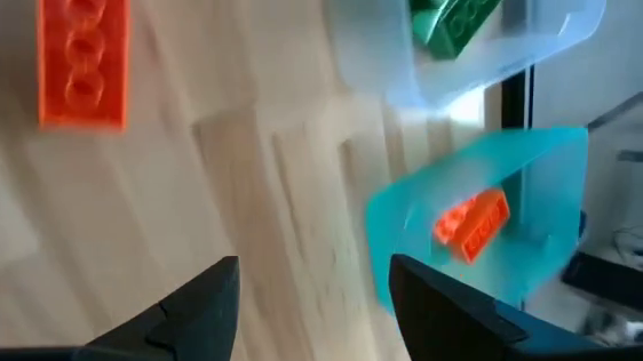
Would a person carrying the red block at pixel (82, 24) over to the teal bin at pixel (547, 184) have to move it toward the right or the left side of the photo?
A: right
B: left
A

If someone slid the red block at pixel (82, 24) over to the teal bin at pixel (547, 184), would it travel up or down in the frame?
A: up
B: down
B

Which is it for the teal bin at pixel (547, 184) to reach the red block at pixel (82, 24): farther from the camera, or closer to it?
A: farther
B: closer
B

